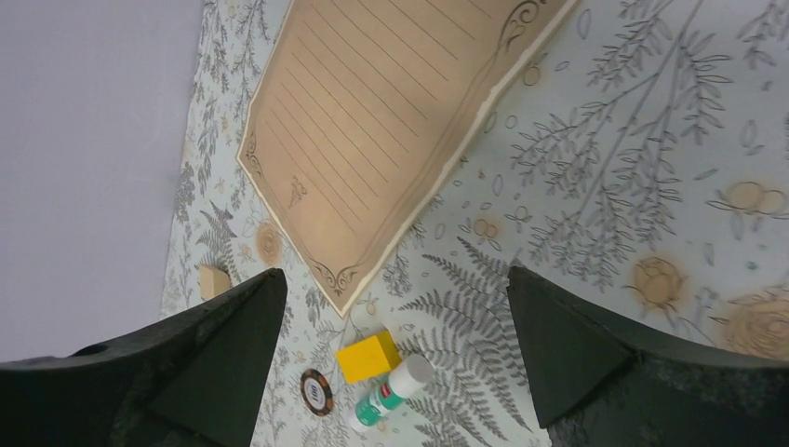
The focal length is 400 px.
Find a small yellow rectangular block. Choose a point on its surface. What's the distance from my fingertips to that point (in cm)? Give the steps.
Where the fingertips would meet: pixel (396, 277), depth: about 14.9 cm
Small yellow rectangular block: pixel (368, 358), depth: about 27.1 cm
Forward = object depth - fingertip depth = 27.1 - 14.9 = 12.2 cm
Right of the fingertips: about -1.9 cm
Down from the fingertips: about 7.0 cm
Distance = sqrt(forward^2 + right^2 + down^2) = sqrt(12.2^2 + (-1.9)^2 + 7.0^2) = 14.2 cm
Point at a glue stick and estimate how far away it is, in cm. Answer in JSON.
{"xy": [409, 377], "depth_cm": 23.9}
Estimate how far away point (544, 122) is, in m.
0.187
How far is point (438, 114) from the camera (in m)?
0.222
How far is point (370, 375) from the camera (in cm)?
27.2
